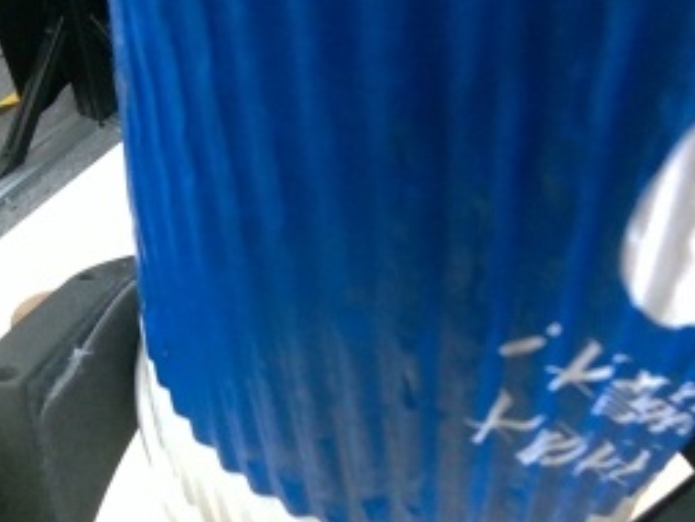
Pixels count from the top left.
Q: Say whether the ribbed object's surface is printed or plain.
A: It is printed, with pale markings on its surface.
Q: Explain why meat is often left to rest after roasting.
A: Resting lets the juices settle back into the meat, so fewer run out when it is cut.
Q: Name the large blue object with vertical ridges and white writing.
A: A ribbed cup
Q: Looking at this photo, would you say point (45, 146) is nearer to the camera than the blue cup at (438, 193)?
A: No.
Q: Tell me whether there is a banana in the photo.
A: No, there is no banana in the photo.
